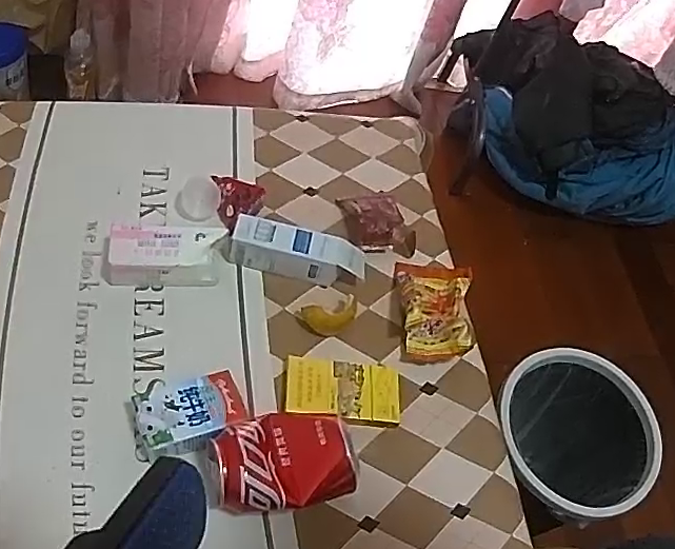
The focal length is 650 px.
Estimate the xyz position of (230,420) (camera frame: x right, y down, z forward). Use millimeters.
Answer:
(-87, 113, 497)

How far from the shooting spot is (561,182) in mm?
1306

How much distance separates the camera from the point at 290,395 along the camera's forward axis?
1.782ft

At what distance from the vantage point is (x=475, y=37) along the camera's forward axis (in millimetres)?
1393

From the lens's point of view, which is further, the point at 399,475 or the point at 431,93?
the point at 431,93

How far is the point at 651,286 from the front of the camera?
1.356 m

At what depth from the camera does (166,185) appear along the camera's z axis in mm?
664

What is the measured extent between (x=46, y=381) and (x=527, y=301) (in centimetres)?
97.4

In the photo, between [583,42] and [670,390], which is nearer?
[670,390]

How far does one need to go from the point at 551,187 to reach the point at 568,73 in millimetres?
249

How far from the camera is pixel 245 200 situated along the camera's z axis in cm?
65.6

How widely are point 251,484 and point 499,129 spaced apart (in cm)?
105.5

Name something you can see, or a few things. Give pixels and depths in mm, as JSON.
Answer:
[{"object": "dented red cola can", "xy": [282, 463], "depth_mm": 477}, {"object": "banana peel", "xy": [326, 314], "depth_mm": 582}, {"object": "yellow box", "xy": [342, 390], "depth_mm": 557}, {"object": "blue-white carton", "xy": [295, 248], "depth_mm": 609}, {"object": "small milk carton", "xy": [184, 409], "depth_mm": 493}, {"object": "orange snack bag", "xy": [434, 311], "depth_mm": 625}]

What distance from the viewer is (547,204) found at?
1.436 m

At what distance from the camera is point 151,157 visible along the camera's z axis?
0.679 m

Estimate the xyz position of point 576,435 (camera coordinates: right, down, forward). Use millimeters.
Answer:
(365, 254, 936)

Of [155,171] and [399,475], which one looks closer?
[399,475]

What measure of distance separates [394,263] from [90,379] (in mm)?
324
